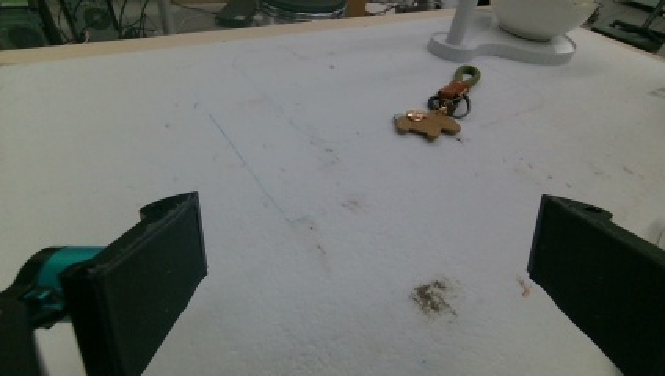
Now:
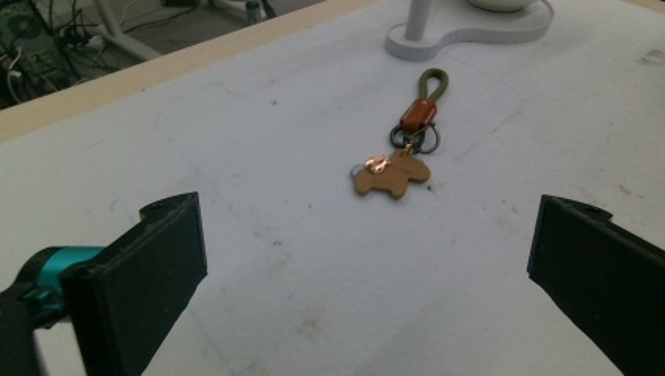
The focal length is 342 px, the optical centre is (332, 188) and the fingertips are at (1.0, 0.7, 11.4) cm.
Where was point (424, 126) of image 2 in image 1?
[458, 96]
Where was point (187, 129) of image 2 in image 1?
[259, 70]
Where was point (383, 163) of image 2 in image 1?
[421, 115]
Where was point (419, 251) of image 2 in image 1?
[447, 176]
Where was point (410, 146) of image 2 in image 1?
[445, 108]
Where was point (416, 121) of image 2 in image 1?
[452, 92]
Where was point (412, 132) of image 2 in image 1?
[447, 98]
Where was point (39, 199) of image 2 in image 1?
[137, 94]
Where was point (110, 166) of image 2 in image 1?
[194, 82]
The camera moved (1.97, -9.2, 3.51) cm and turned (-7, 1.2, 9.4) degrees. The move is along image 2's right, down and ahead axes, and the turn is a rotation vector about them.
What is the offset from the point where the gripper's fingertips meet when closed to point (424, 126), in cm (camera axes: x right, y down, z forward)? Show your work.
Match in image 1: (458, 96)
Lens distortion: small
Corrected for the turn = (458, 96) rotated by (7, -1.2, -9.4) degrees = (435, 31)
Parallax in y = 31 - 126 = -95 px
Pixels from centre = 31 - 188 = -157 px
Depth = (focal length * move down - pixels from centre * move ahead) / parallax = (342 * (-9.2) - (-157) * 3.51) / (-95) = (-3146.4 - (-551.07)) / (-95) = -2595.33 / (-95) = 27.3 cm
Right of the camera = (x - centre x) * depth / focal length = (424 - 332) * 27.3 / 342 = 7.3 cm
Down from the camera = (y - centre y) * depth / focal length = (126 - 188) * 27.3 / 342 = -4.9 cm
Offset = (right, down, depth) - fingertips = (7.3, -4.9, 27.3) - (1.0, 0.7, 11.4) = (6.3, -5.6, 15.9) cm
If I closed now, would that point be between the fingertips? no
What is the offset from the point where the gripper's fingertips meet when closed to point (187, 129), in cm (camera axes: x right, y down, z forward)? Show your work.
Match in image 1: (259, 70)
Lens distortion: small
Corrected for the turn = (259, 70) rotated by (7, -1.2, -9.4) degrees = (225, 36)
Parallax in y = 36 - 129 = -93 px
Pixels from centre = 36 - 188 = -152 px
Depth = (focal length * move down - pixels from centre * move ahead) / parallax = (342 * (-9.2) - (-152) * 3.51) / (-93) = (-3146.4 - (-533.52)) / (-93) = -2612.88 / (-93) = 28.1 cm
Right of the camera = (x - centre x) * depth / focal length = (187 - 332) * 28.1 / 342 = -11.9 cm
Down from the camera = (y - centre y) * depth / focal length = (129 - 188) * 28.1 / 342 = -4.8 cm
Offset = (right, down, depth) - fingertips = (-11.9, -4.8, 28.1) - (1.0, 0.7, 11.4) = (-12.9, -5.5, 16.7) cm
If I closed now, would that point be between the fingertips? no
